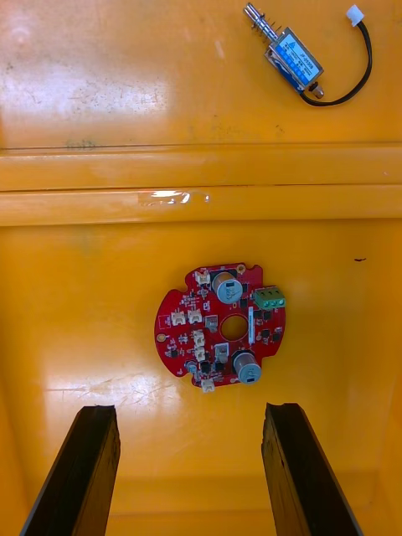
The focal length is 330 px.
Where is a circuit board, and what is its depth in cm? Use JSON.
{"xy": [190, 330], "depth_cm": 21.9}
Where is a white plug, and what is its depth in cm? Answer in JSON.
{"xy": [353, 13], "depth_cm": 17.6}
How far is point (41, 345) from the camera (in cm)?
23.8
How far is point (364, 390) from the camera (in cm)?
25.4
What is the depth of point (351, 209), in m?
0.15
